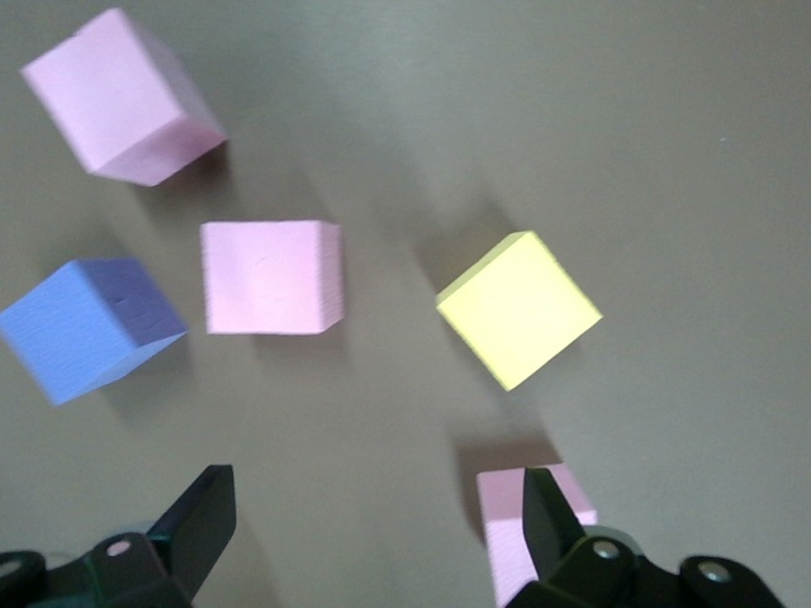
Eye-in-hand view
Relative to the end effector, the pink block at [114, 88] falls on the left.
On the wrist cam picture, the blue block at [96, 317] is away from where the fingers aim, vertically, by five centimetres up.
Relative to the fingertips, the closer of the lilac block at [499, 488] and the yellow foam cube at [516, 307] is the yellow foam cube.
The gripper's remaining advance to be level with the pink block at [114, 88] is ten centimetres.
The arm's lateral step to align the jaws with the blue block at [96, 317] is sixteen centimetres left.
